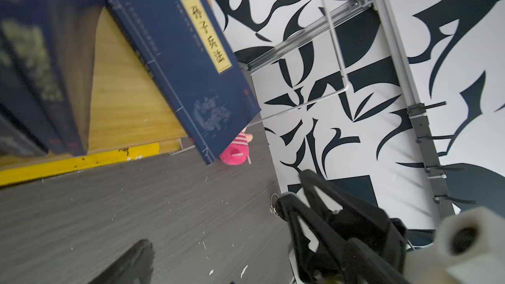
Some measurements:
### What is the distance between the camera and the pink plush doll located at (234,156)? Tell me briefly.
Roughly 50.1 cm.

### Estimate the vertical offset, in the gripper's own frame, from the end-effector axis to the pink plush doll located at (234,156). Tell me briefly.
Shift 17.5 cm down.

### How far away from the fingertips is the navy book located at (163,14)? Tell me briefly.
23.0 cm.

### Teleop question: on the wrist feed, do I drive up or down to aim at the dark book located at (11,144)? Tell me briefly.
Up from the camera's view.

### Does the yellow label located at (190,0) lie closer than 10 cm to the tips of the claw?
no

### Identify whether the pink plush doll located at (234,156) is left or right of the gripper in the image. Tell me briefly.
Left, as far as I can tell.

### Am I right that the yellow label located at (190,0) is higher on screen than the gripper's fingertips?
Yes.

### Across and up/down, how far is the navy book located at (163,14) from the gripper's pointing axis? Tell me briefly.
It's 8.7 cm to the left and 10.3 cm up.

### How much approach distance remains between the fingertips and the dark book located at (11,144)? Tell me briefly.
2.4 cm.

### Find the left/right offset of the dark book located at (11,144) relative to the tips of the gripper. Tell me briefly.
That's 11.3 cm to the left.

